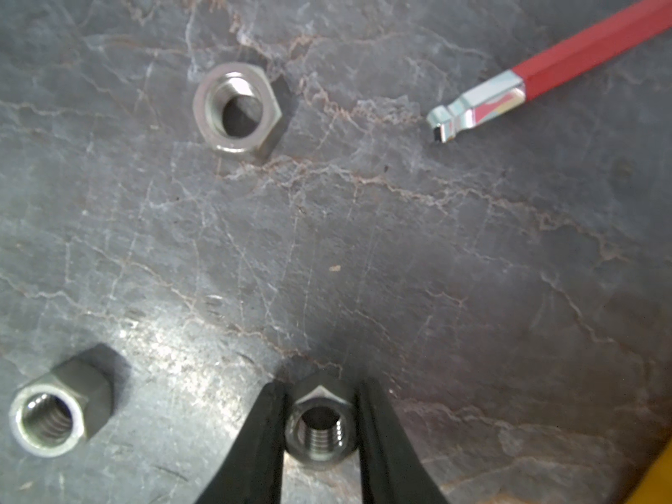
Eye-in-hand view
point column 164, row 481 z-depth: 0.100 m
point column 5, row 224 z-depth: 0.090 m
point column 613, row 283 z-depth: 0.103 m
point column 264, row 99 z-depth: 0.079 m
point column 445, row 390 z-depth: 0.103 m
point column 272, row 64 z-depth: 0.090 m
